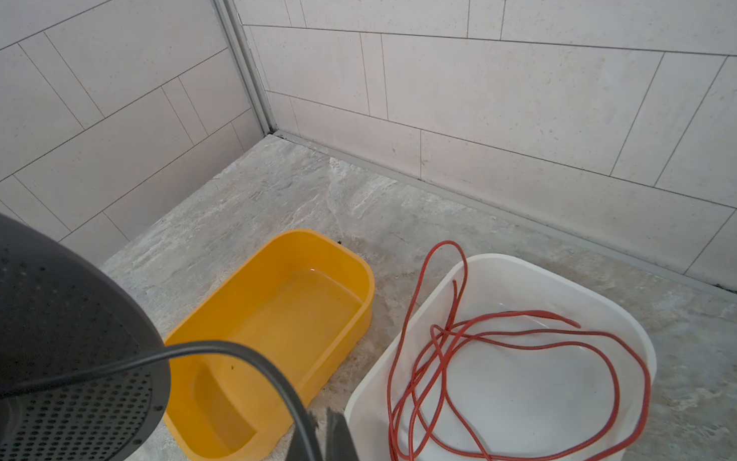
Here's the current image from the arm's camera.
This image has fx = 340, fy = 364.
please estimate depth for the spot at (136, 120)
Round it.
22 inches

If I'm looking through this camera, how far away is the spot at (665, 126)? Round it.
14 inches

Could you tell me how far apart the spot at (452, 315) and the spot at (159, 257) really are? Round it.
18 inches

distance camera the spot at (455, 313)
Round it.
15 inches

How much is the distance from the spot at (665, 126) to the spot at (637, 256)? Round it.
6 inches

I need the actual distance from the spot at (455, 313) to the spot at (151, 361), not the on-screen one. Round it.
12 inches

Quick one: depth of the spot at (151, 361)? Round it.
4 inches

